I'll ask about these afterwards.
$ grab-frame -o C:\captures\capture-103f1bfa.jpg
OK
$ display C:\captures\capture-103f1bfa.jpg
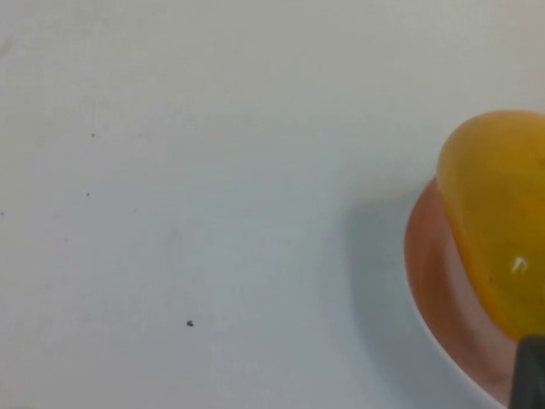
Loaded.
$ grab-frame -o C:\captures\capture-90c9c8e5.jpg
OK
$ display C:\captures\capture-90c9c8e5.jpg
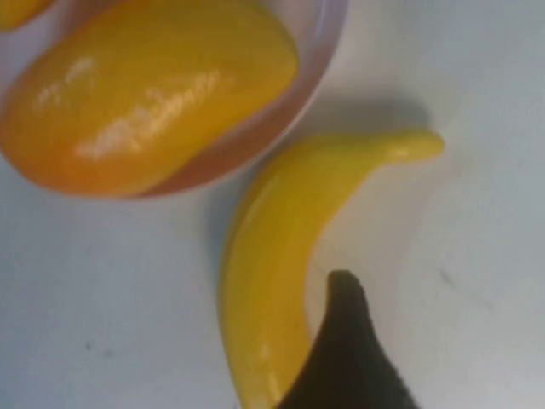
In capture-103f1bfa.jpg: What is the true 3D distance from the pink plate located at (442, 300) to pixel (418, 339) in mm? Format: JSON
{"answer_mm": 20}

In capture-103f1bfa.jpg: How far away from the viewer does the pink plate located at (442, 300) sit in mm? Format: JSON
{"answer_mm": 275}

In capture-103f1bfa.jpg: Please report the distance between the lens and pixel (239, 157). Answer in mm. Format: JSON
{"answer_mm": 366}

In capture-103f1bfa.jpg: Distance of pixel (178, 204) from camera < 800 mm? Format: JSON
{"answer": true}

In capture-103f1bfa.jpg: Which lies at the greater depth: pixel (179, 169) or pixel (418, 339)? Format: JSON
{"answer": "pixel (179, 169)"}

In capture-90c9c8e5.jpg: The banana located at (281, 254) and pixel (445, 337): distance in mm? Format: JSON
{"answer_mm": 82}

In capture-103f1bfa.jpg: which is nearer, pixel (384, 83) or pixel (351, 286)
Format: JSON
{"answer": "pixel (351, 286)"}

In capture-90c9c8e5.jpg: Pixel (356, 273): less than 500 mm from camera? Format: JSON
{"answer": true}

